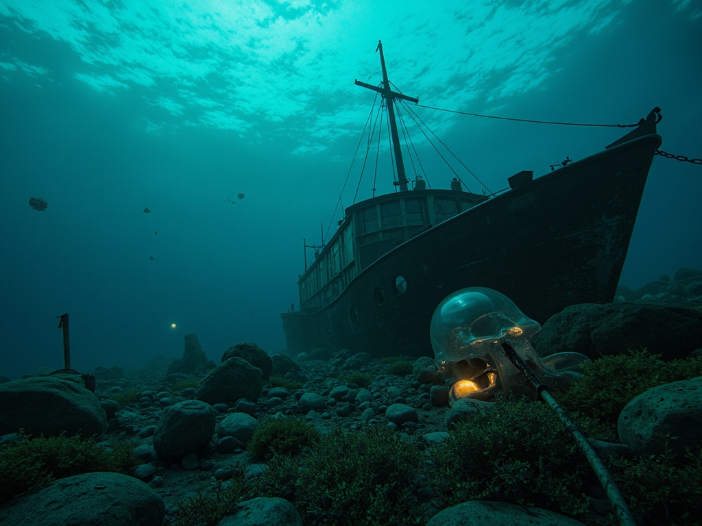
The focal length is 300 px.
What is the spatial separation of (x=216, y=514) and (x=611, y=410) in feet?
12.7

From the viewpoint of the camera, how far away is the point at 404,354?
420 inches

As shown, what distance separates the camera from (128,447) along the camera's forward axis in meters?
3.63

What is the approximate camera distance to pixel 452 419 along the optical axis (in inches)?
150

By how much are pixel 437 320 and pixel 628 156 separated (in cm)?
527

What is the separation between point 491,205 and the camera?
7745 mm

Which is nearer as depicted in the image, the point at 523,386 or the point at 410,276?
the point at 523,386

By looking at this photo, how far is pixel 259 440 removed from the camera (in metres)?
3.85

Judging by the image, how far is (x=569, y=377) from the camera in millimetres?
4247

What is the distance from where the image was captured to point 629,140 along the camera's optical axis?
6422mm

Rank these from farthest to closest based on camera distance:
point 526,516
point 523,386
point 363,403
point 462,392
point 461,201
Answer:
point 461,201
point 363,403
point 462,392
point 523,386
point 526,516

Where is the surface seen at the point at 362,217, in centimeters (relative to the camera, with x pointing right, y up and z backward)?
(44, 210, -1428)

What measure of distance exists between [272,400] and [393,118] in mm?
16522

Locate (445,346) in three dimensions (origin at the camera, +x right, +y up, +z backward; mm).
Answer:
(1234, -1145, -4261)

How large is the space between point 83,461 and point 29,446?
0.51 m

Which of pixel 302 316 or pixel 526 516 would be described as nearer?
pixel 526 516

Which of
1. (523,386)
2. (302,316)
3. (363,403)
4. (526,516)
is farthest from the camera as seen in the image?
(302,316)

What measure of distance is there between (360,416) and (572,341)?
3.61 meters

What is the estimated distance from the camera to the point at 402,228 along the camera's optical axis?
1349 cm

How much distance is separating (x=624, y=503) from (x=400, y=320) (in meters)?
8.90

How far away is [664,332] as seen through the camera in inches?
175

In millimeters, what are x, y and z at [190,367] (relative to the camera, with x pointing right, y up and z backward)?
(-10177, -6611, -18112)

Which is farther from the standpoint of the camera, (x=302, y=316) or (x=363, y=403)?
(x=302, y=316)
